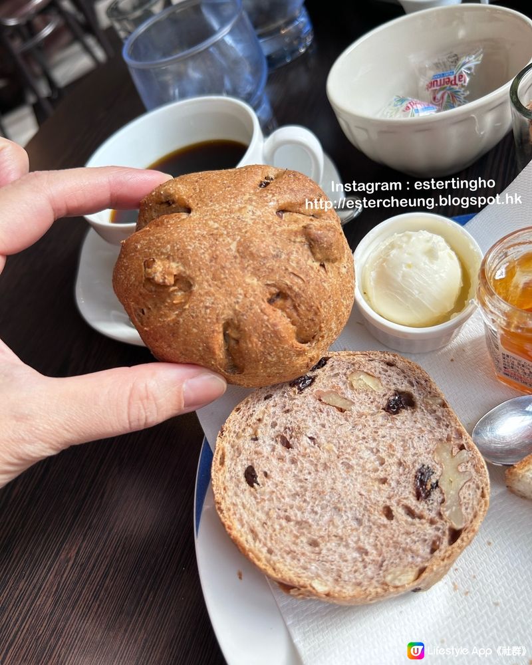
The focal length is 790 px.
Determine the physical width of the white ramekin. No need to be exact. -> 6 cm
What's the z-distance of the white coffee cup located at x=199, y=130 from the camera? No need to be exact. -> 39 cm
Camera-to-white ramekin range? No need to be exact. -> 31 cm
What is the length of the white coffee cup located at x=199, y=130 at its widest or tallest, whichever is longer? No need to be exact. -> 11 cm
